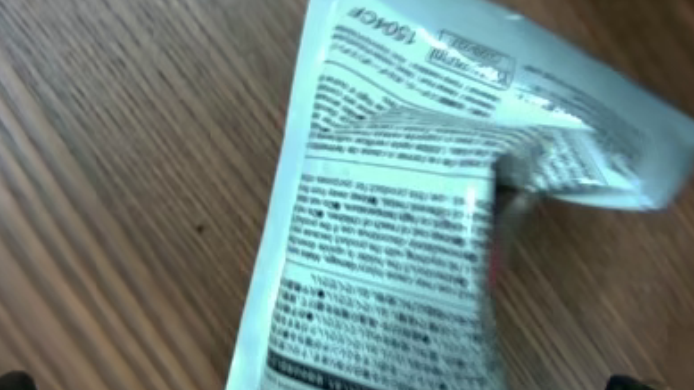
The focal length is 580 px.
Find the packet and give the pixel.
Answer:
(414, 230)

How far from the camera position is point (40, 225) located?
123mm

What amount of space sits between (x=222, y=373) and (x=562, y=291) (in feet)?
0.250

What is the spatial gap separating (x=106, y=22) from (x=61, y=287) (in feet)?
0.192

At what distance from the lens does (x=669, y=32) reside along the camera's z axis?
12.4 cm

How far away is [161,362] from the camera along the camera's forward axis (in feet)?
0.412

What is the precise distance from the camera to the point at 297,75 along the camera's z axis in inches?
4.76

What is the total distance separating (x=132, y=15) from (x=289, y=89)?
1.45 inches

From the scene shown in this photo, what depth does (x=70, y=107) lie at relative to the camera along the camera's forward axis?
0.121 metres

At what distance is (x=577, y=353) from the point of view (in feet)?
0.421

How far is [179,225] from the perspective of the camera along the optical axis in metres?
0.124

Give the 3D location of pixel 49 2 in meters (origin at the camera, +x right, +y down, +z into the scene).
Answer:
(-0.063, -0.041, 0.119)

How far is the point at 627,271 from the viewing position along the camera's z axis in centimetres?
12.7

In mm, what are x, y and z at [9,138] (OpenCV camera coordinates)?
(-73, -12, 121)

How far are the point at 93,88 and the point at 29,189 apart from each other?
0.026m
